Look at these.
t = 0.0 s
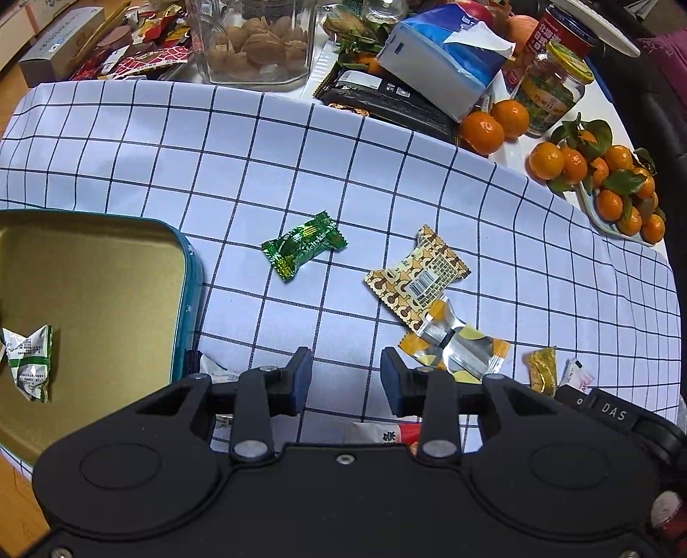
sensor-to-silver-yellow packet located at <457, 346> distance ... 214 mm.
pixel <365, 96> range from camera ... 261 mm.
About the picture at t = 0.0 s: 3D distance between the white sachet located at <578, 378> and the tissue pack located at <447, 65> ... 309 mm.
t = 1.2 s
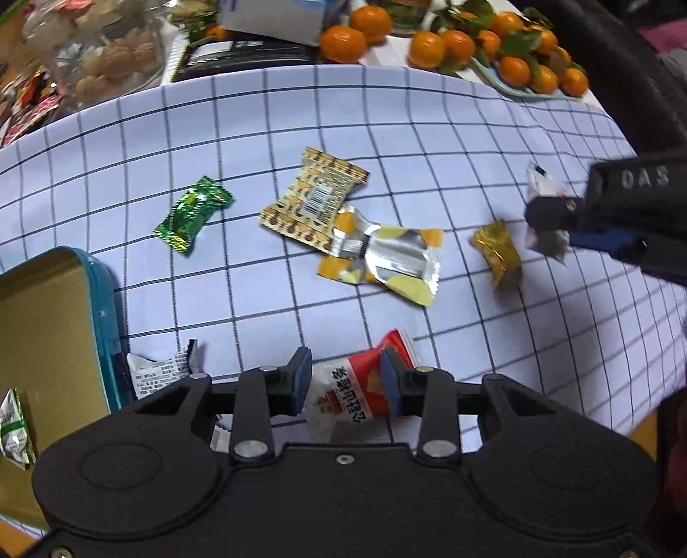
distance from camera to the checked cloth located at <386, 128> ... 248 mm.
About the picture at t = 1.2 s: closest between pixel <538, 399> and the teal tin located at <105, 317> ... Pixel <538, 399>.
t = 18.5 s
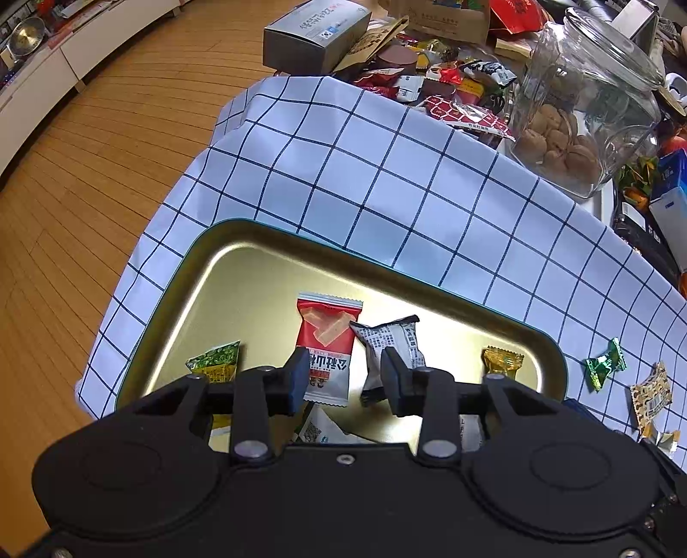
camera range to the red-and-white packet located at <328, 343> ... 222 mm.
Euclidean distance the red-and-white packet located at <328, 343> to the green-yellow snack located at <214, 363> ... 81 mm.
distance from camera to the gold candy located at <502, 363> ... 214 mm.
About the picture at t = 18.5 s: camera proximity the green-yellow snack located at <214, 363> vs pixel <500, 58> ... The green-yellow snack located at <214, 363>.
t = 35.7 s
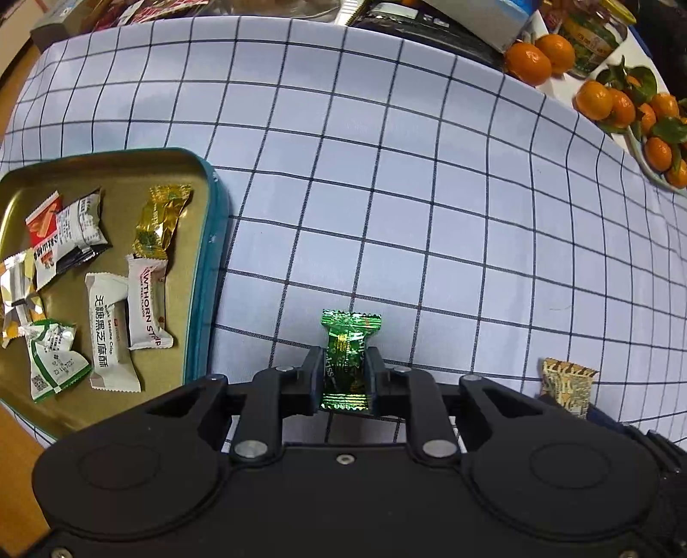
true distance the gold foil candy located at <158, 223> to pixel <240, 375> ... 106 mm.
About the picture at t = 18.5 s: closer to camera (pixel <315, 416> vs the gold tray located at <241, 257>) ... Pixel <315, 416>.
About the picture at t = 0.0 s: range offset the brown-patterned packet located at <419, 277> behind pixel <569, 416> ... 161 mm.
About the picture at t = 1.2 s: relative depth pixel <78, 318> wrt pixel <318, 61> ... -64 mm.
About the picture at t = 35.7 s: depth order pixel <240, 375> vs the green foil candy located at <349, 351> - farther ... Pixel <240, 375>.
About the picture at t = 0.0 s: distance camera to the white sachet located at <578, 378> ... 234 mm.
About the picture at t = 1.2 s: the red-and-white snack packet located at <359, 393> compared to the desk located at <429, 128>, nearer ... The red-and-white snack packet.
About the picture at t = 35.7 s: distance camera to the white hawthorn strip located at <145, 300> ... 167 mm.
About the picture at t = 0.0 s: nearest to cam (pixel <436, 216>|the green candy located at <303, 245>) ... The green candy located at <303, 245>.
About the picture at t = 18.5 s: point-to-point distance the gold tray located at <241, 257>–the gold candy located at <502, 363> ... 224 mm.
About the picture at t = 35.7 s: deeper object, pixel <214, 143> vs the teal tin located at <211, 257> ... Pixel <214, 143>.
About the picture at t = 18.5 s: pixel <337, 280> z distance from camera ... 248 mm.
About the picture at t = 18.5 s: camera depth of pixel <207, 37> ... 962 mm.
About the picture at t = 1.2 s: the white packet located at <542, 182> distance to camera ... 166 mm.
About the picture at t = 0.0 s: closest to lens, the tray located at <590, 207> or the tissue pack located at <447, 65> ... The tissue pack.
